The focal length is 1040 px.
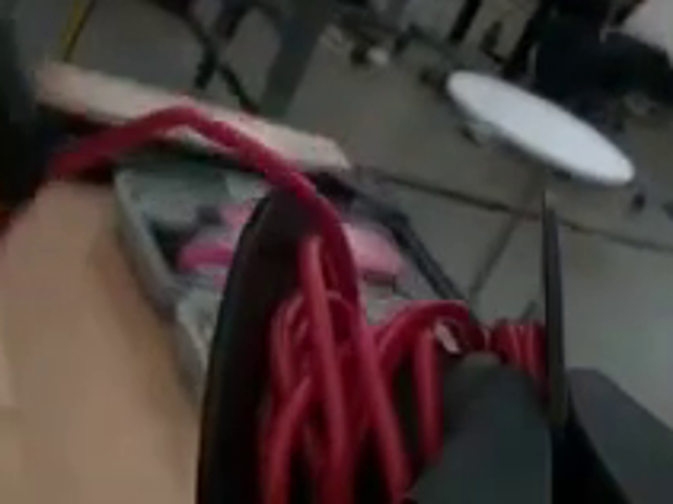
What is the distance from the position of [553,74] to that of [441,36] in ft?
2.63

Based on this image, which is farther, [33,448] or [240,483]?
[33,448]

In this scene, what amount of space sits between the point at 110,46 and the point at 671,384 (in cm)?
189.2

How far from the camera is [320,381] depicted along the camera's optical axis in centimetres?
12.0

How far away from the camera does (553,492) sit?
7.7 centimetres

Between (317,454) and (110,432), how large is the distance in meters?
0.38

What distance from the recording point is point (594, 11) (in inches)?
148.08

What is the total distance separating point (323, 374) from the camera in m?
0.12

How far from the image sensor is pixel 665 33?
3711mm

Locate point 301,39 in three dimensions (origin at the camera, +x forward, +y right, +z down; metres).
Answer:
(2.859, -0.088, -0.581)

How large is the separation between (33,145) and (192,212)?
0.56m

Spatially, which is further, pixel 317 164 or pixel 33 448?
pixel 317 164

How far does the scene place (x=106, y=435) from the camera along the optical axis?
479 mm

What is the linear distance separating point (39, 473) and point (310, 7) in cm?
251.4

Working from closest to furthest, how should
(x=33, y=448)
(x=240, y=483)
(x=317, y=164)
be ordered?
1. (x=240, y=483)
2. (x=33, y=448)
3. (x=317, y=164)

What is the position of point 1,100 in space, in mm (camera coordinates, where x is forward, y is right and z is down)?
(99, -30, -14)

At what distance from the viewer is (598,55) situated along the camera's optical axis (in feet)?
12.31

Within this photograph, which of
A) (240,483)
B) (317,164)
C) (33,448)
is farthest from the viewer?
(317,164)

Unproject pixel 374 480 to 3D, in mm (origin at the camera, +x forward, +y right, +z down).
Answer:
(114, 4, 25)

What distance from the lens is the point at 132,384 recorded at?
51.9cm

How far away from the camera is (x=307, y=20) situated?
284.2 centimetres

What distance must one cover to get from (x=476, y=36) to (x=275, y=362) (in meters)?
4.53
